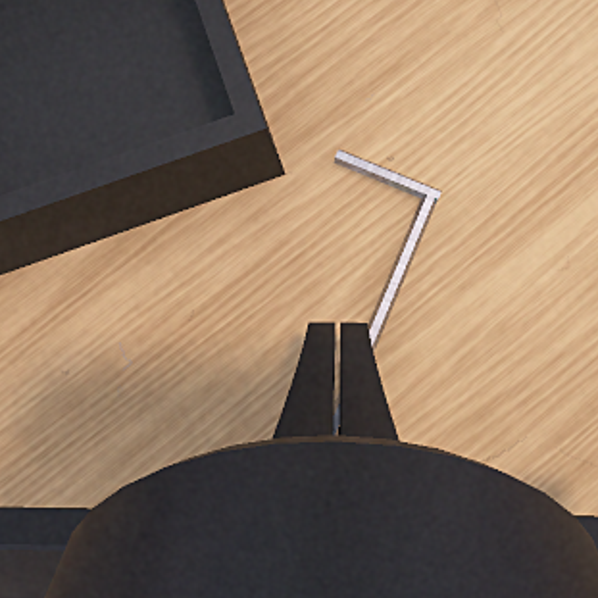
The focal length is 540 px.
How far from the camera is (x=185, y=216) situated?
149 millimetres

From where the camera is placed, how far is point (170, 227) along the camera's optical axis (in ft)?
0.49

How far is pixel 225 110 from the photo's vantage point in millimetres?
147

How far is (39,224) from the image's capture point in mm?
127

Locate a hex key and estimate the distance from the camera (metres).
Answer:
[406,247], 0.138 metres

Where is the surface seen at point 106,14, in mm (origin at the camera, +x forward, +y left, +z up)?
(153, 55, 83)

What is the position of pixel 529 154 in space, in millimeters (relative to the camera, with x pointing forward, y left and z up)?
(140, -64, 40)

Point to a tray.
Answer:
(6, 22)

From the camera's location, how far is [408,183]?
0.14 metres

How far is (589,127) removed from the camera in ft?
0.46

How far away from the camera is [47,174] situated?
0.15 m

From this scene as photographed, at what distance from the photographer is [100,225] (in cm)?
14.1
